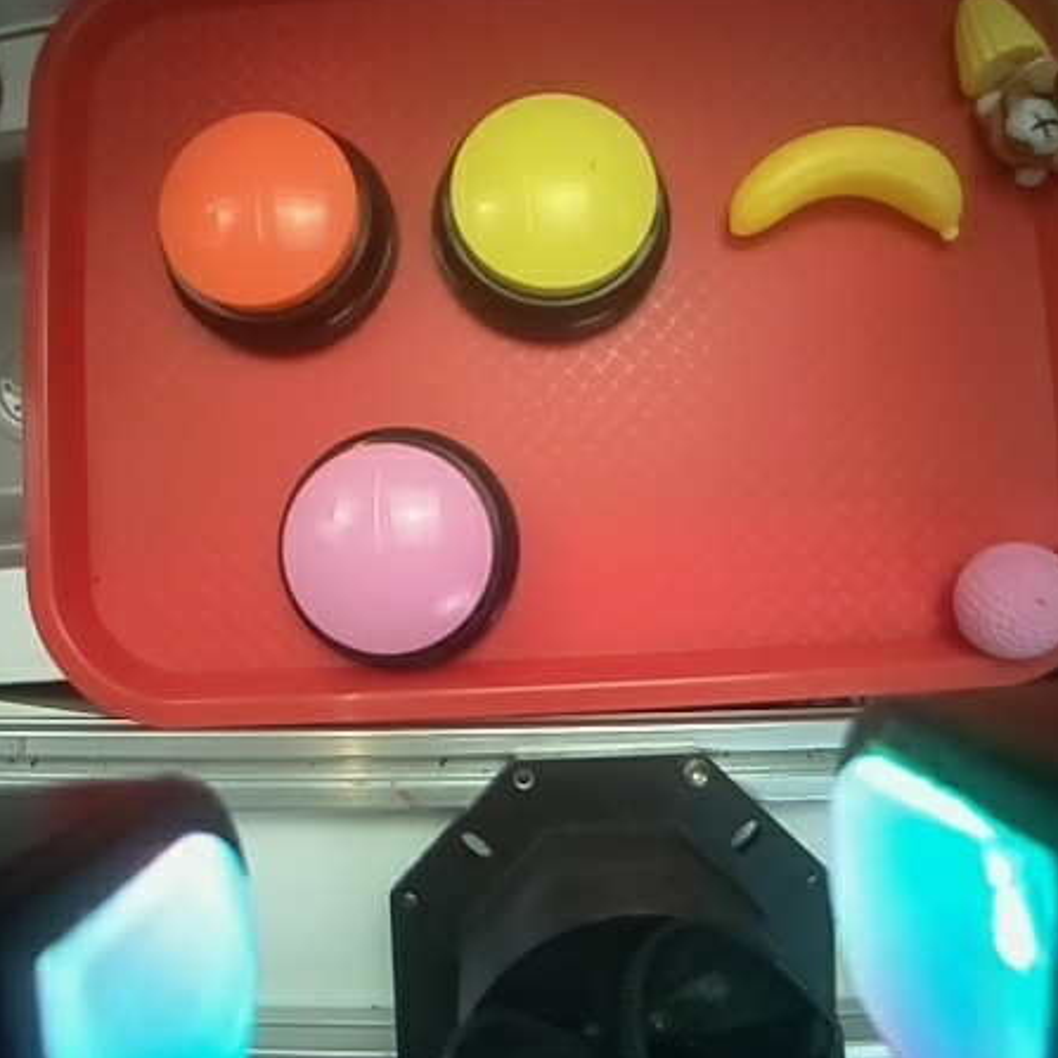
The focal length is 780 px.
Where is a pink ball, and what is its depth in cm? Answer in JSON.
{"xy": [1011, 597], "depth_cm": 26.6}
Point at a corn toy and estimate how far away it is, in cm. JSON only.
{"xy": [988, 39], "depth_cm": 27.9}
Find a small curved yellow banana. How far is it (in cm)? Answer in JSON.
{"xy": [846, 185], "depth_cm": 28.1}
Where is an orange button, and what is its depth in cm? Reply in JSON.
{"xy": [268, 226], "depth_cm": 26.4}
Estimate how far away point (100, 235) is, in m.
0.297
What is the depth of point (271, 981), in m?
0.287
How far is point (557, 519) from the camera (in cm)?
29.5
